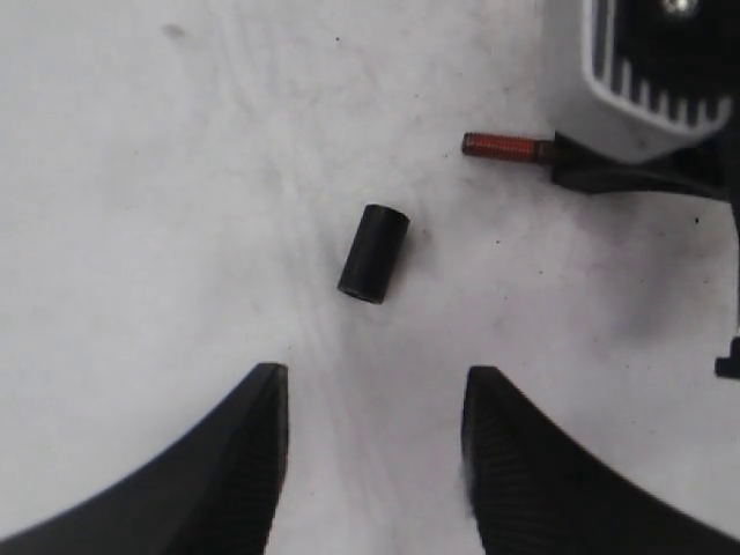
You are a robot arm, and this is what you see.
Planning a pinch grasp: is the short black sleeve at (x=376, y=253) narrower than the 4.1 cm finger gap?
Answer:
yes
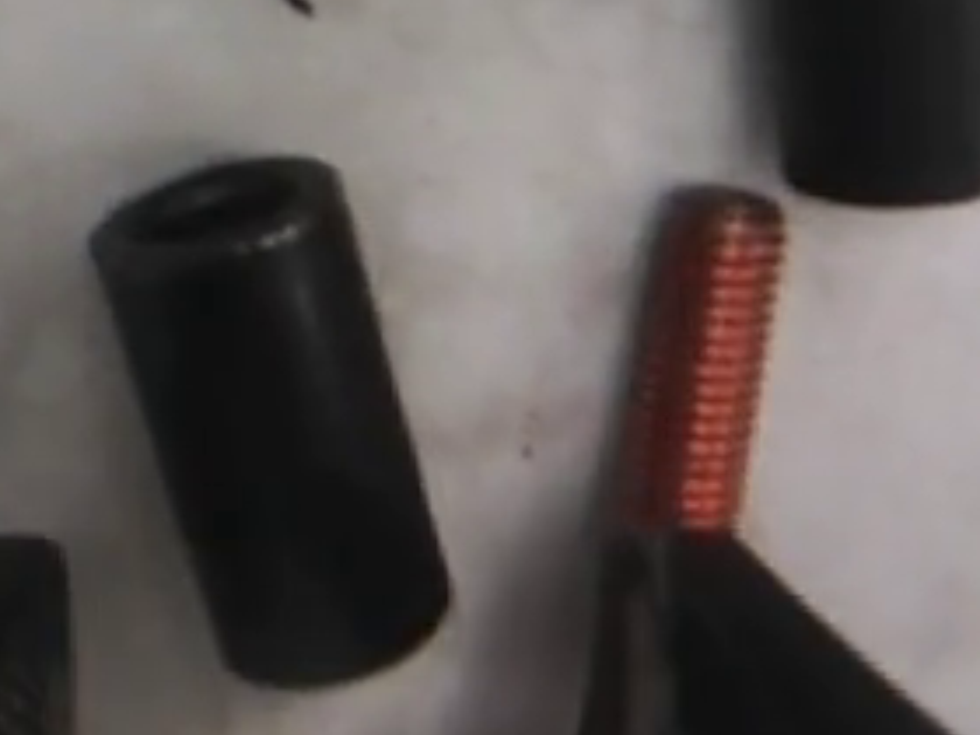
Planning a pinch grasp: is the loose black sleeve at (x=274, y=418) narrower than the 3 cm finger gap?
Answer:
yes
